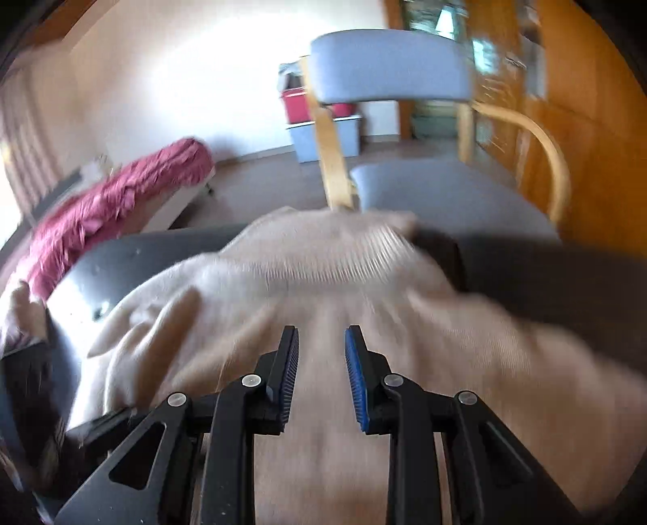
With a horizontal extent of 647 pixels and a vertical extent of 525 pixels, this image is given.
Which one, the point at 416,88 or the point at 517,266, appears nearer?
the point at 517,266

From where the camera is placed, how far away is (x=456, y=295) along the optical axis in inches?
7.03

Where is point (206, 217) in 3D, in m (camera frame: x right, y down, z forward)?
(-0.773, -0.361, 1.605)

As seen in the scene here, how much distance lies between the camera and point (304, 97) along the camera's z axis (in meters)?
1.544

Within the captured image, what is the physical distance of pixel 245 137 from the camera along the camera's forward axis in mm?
2190

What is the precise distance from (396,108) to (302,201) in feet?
4.557

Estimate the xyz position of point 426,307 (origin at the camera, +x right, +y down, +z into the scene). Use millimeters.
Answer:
(82, 28, 172)

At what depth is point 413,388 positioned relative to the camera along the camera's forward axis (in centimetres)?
6.7

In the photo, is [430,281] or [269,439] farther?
[430,281]

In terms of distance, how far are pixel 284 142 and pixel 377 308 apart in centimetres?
243.2

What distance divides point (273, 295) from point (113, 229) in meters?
1.151

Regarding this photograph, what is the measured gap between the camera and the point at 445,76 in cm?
48.5

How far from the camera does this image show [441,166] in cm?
55.8

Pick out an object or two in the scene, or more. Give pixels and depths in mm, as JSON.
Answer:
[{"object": "shaggy crimson throw", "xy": [121, 194], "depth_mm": 962}, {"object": "bentwood armchair", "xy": [404, 133], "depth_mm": 2021}]

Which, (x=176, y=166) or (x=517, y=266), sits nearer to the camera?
(x=517, y=266)

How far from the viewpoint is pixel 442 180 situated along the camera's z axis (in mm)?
501

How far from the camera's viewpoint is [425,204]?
0.445 m

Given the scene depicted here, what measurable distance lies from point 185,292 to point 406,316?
0.651 feet
